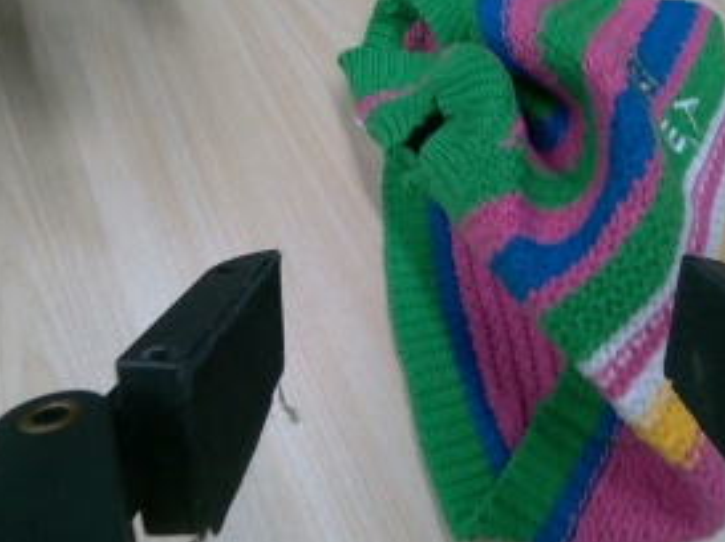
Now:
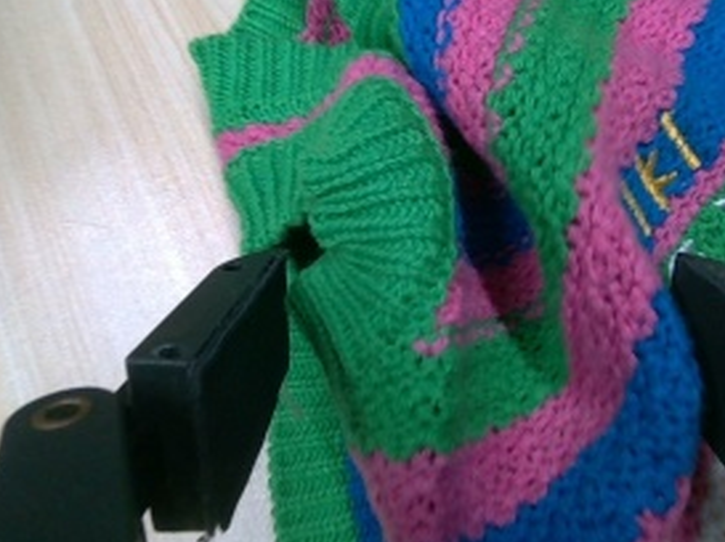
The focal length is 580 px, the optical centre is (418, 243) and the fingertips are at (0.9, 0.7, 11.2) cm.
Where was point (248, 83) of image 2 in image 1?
[379, 72]
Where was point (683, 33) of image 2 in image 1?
[634, 35]
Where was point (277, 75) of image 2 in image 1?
[396, 67]
